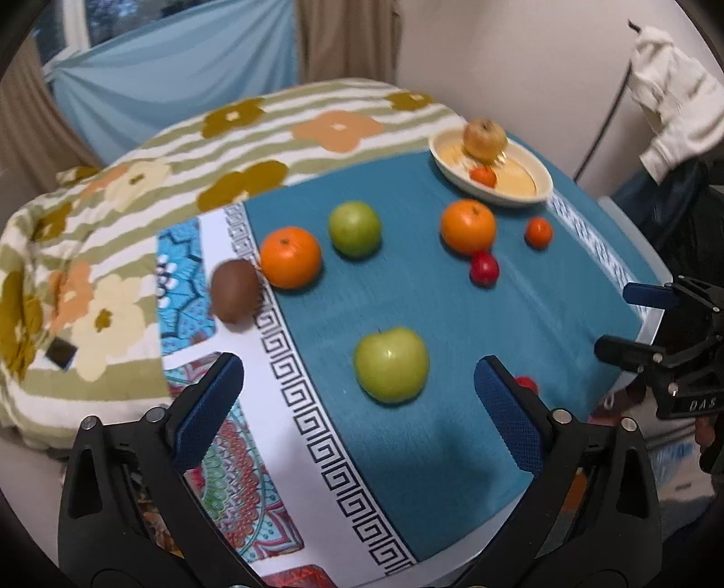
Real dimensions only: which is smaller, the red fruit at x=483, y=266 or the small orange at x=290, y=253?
The red fruit
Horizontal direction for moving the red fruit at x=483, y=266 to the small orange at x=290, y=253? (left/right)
Left
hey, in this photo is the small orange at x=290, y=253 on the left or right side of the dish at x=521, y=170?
Left
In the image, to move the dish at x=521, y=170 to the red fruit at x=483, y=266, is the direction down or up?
Down
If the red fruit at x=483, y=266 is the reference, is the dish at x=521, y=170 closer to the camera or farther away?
Farther
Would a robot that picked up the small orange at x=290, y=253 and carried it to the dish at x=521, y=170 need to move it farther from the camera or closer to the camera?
Farther
